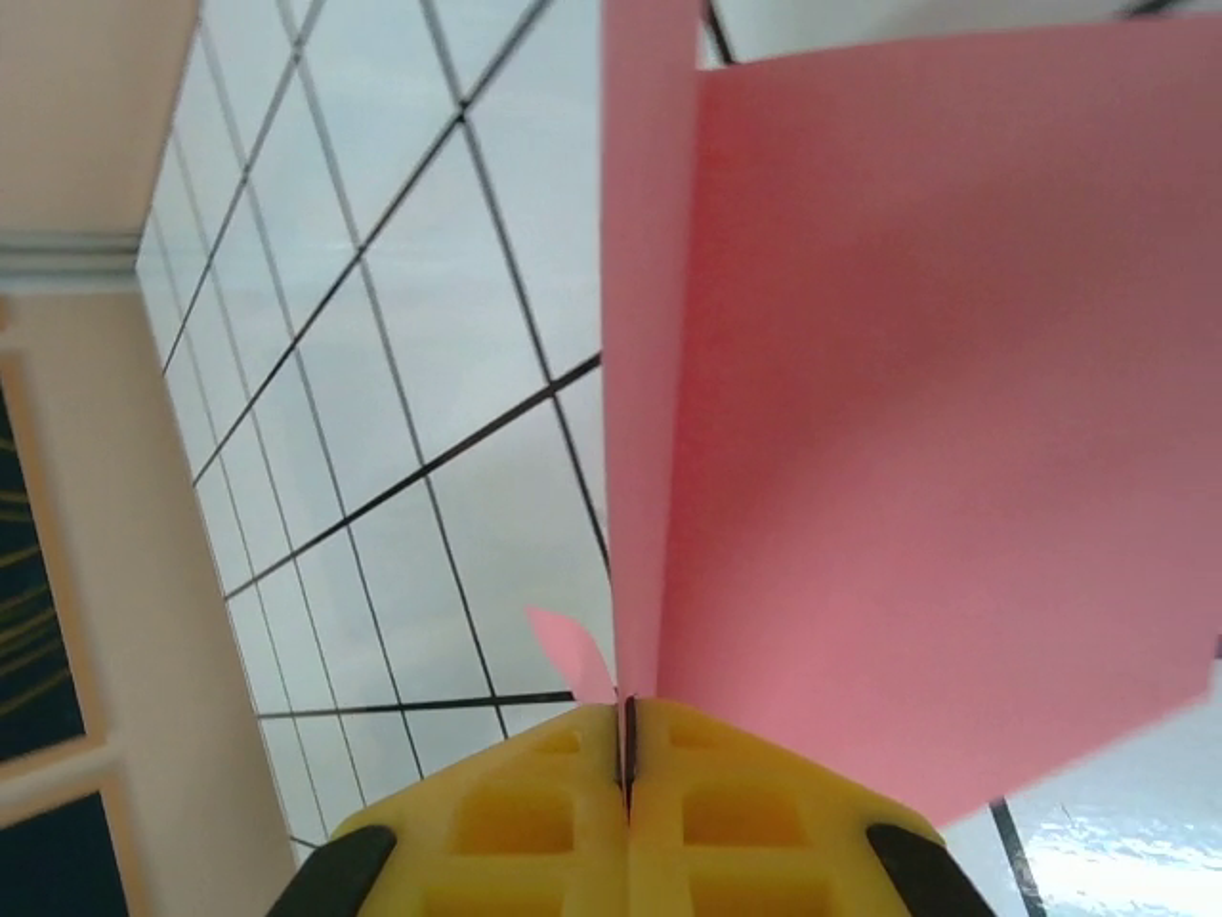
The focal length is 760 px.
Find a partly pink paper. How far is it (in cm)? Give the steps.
Pixel: (944, 572)
Opposite edges: (940, 41), (940, 818)
Size in the image = 818 - 41 = 777 px
True size ~ 15.8 cm
Depth = focal length * true size / size in the image = 760 * 15.8 / 777 = 15.5 cm
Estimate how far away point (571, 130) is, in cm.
21.6
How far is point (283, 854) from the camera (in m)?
0.627
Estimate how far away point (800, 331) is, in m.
0.161
